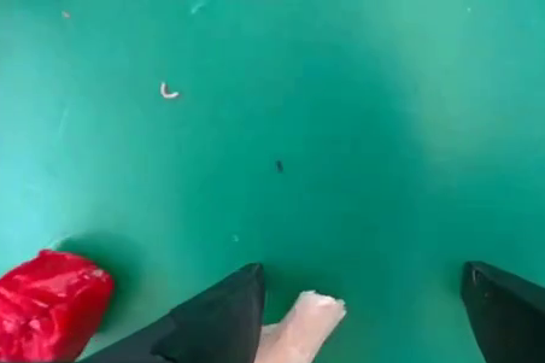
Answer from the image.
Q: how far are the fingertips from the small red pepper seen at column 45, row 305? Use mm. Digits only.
80
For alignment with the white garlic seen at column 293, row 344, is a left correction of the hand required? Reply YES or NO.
YES.
